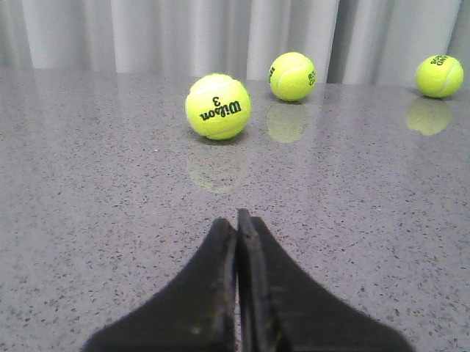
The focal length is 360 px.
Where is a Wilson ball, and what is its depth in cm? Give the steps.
Location: (218, 106)
Edges: (188, 94), (247, 120)
Apparent size = sqrt((247 - 188)^2 + (120 - 94)^2) = 64 px
Real size: about 6.8 cm
Depth = focal length * real size / apparent size = 360 * 6.8 / 64 = 38.2 cm
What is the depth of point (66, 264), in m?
0.216
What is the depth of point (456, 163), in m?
0.360
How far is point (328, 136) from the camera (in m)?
0.419
